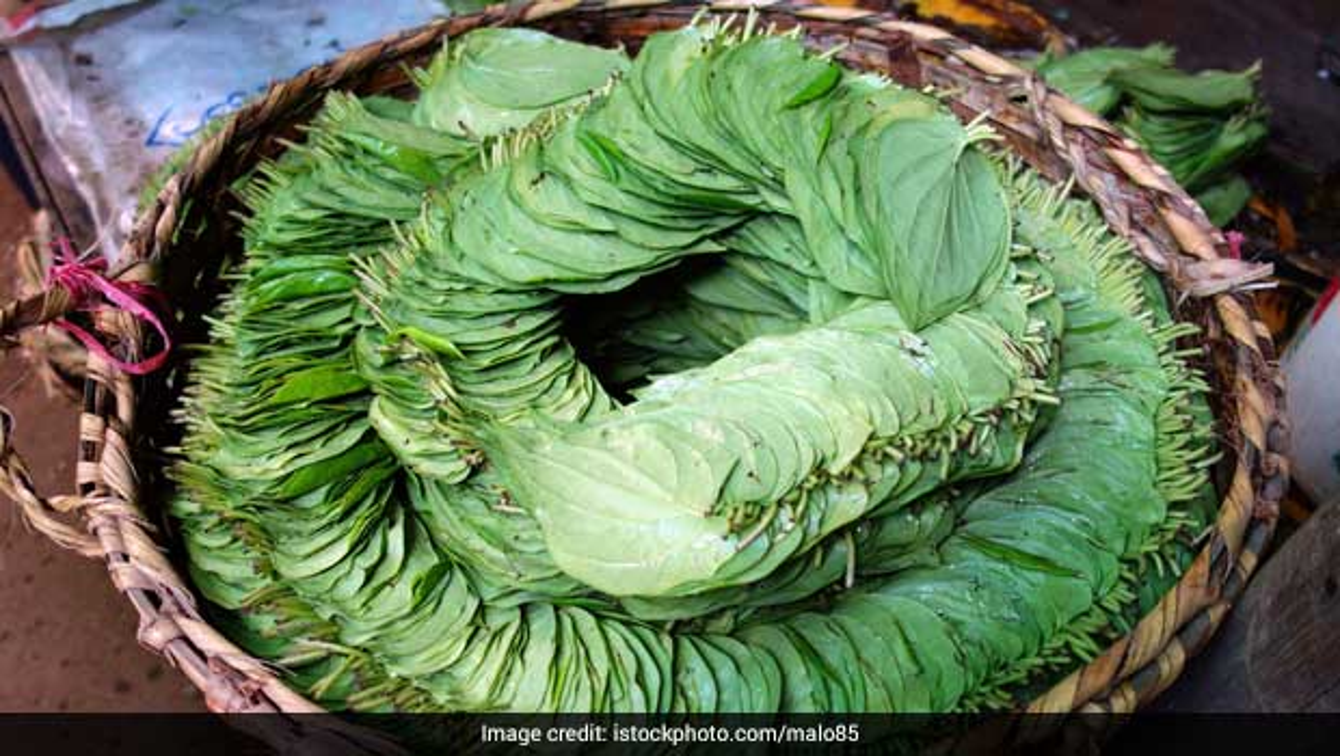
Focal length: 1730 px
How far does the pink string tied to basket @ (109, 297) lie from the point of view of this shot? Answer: roughly 94.3 cm
